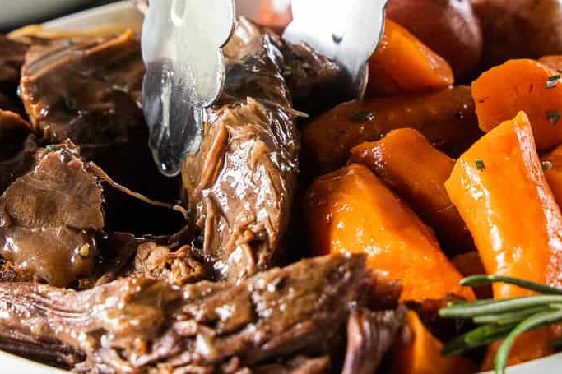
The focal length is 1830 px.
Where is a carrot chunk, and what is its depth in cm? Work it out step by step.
Location: (512, 218)
Opposite edges: (491, 131), (546, 352)
Size in the image = sqrt((546 - 491)^2 + (352 - 131)^2) = 228 px
True size ≈ 6.2 cm
Depth = focal length * true size / size in the image = 1830 * 6.2 / 228 = 49.8 cm
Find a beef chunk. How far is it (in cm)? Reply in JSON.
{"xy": [171, 321], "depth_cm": 46.5}
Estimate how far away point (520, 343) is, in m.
0.47
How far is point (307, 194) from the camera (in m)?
0.53
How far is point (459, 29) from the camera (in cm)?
60.9
